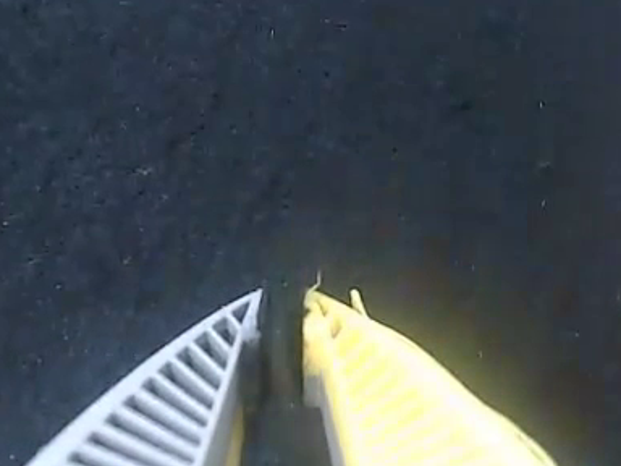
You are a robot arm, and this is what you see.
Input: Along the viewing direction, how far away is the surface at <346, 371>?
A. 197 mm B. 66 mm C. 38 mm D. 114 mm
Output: D
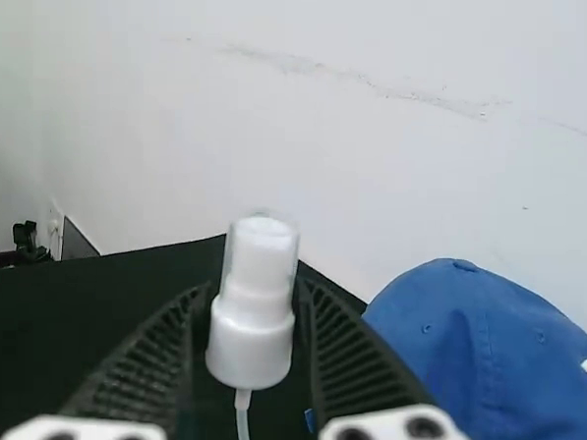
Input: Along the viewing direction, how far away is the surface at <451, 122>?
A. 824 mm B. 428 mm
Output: B
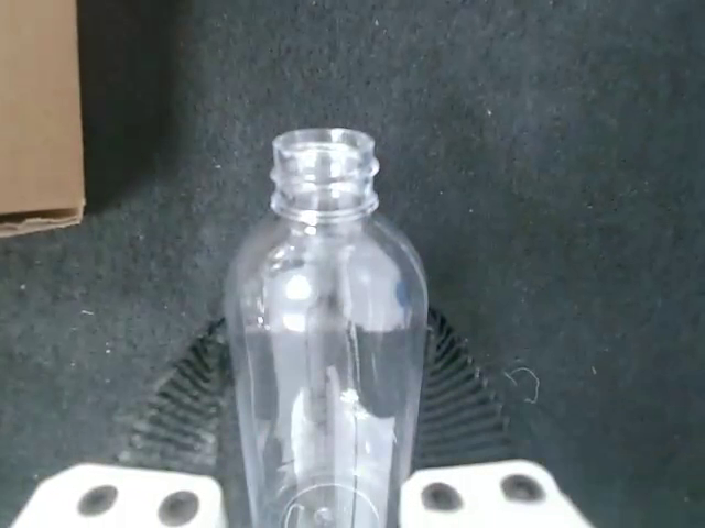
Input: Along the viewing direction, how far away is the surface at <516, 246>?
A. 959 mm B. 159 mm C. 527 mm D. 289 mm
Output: B
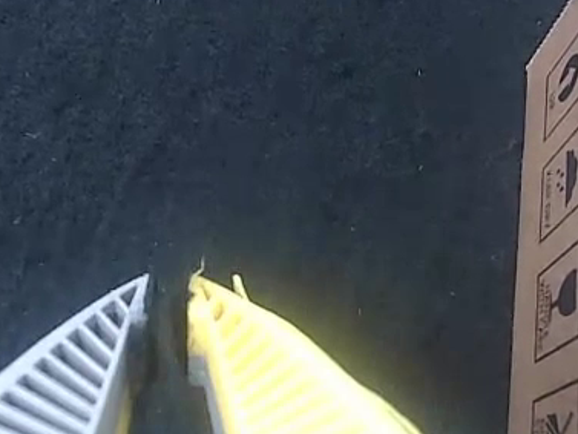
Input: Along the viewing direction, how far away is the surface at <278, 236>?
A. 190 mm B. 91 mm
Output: A
